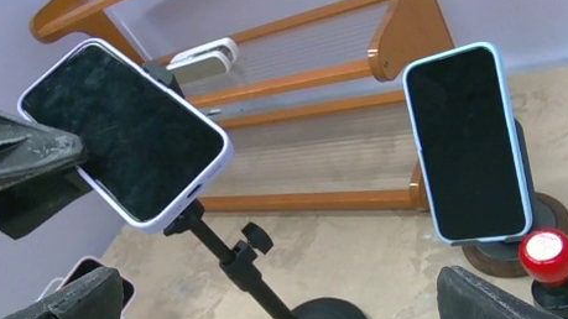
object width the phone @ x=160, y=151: 7.4 centimeters
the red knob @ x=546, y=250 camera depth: 36.8 centimeters
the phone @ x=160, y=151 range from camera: 31.5 centimeters
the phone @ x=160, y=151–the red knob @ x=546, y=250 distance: 26.5 centimeters
